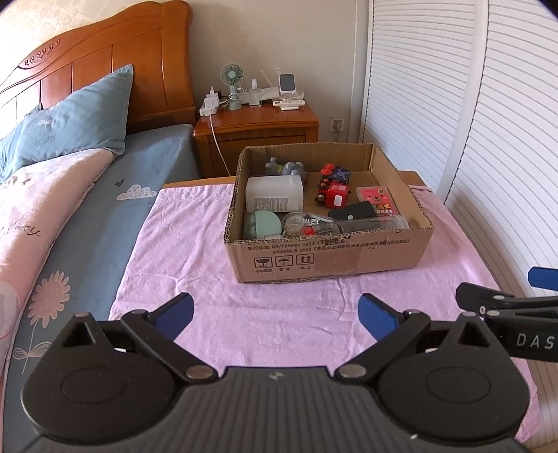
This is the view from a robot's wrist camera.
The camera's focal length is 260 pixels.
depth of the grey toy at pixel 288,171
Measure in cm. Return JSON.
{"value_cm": 42.0}
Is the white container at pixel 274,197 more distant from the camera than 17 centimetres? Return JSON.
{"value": true}
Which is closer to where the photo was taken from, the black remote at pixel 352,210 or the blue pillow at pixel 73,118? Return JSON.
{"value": "black remote"}
